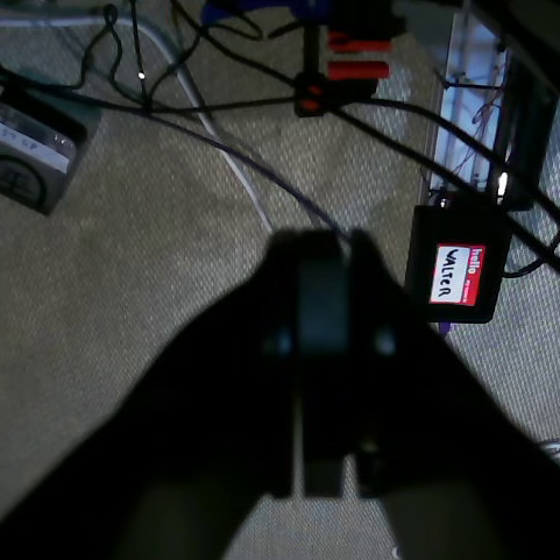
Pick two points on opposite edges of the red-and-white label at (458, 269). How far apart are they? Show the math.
Actual size ≈ 6.8 cm
Edge pixels: (453, 304), (462, 243)
Size in the image = sqrt((462 - 453)^2 + (304 - 243)^2) = 62 px
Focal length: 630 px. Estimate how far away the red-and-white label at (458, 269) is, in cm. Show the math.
Depth = focal length * actual size / size in the image = 630 * 6.8 / 62 = 69.1 cm
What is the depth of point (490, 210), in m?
0.620
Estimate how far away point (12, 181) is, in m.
0.676
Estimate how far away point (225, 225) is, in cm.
72.2
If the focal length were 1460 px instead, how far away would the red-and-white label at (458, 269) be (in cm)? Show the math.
Depth = focal length * actual size / size in the image = 1460 * 6.8 / 62 = 160.1 cm
